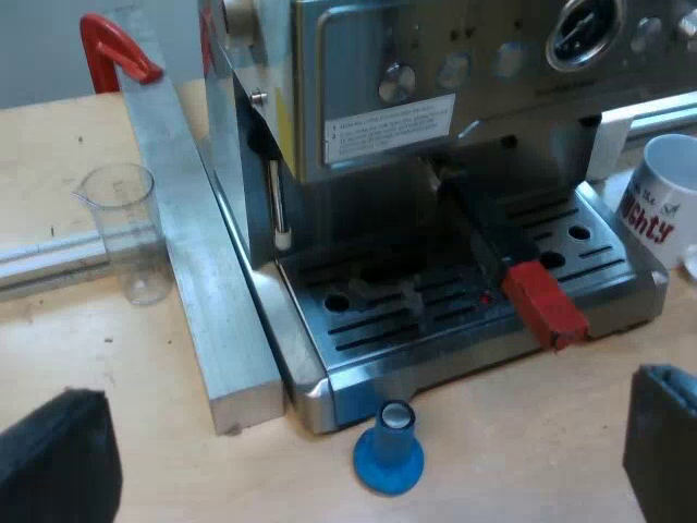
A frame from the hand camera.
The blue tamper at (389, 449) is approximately 48 mm in width.
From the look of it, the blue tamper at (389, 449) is 435 mm from the camera.
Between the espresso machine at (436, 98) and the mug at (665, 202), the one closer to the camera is the espresso machine.
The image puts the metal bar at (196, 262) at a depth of 532 mm.
